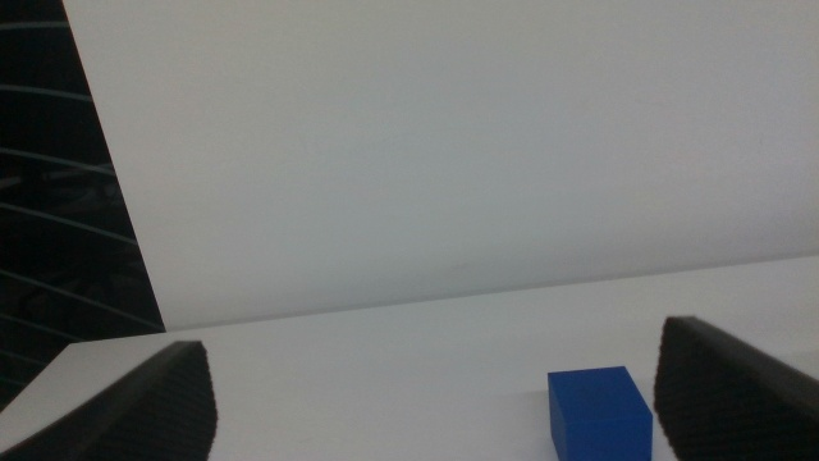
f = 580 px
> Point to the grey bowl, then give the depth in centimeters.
I can't see the grey bowl here.
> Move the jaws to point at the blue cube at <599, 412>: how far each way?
Right 10.4cm / down 14.9cm
